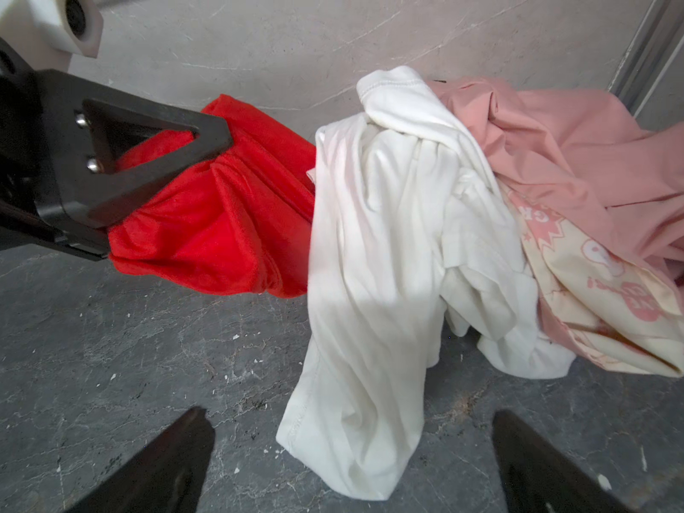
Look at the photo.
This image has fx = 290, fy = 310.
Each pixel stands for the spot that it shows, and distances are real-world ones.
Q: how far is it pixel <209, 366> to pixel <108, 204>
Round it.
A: 8 inches
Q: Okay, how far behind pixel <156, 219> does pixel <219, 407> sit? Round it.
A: 5 inches
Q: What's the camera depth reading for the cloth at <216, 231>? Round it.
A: 6 inches
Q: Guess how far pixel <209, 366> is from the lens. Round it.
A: 12 inches
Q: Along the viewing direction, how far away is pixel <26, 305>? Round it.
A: 16 inches
